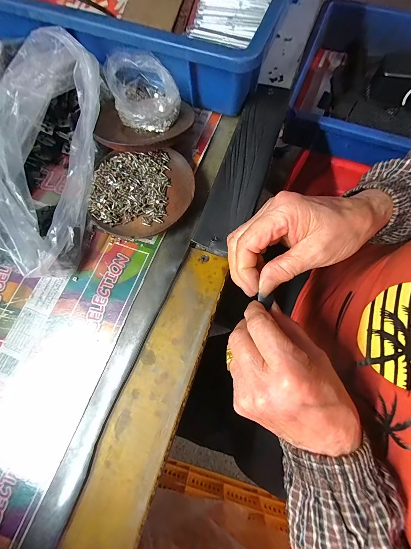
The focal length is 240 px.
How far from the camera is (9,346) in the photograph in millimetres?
232

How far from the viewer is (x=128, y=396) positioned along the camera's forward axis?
0.216 metres

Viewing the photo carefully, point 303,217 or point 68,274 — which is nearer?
point 303,217

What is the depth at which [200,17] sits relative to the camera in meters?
0.303

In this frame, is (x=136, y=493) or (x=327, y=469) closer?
(x=327, y=469)

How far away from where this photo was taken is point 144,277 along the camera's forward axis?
9.52 inches

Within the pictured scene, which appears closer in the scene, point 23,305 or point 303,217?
point 303,217

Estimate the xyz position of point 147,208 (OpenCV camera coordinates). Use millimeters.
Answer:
(-61, -70, 256)

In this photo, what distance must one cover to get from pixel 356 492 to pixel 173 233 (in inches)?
9.72

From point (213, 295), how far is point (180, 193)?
4.51 inches

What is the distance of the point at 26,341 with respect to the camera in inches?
9.17

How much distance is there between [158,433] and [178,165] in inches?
10.32

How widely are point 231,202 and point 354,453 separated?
230 mm

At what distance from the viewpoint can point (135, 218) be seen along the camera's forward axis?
0.253m

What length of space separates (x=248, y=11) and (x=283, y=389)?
0.419 meters

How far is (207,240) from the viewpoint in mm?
244

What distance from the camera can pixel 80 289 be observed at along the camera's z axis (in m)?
0.245

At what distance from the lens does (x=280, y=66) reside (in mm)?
323

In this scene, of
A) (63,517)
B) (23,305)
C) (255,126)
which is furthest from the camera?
(255,126)

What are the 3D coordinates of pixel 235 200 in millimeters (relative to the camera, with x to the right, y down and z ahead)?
(33, -79, 259)

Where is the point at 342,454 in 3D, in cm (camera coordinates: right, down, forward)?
(9.0, 11.8, 15.7)

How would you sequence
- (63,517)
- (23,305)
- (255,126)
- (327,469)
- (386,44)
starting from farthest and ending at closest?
(386,44) > (255,126) > (23,305) > (63,517) > (327,469)

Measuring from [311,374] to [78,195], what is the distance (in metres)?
0.252
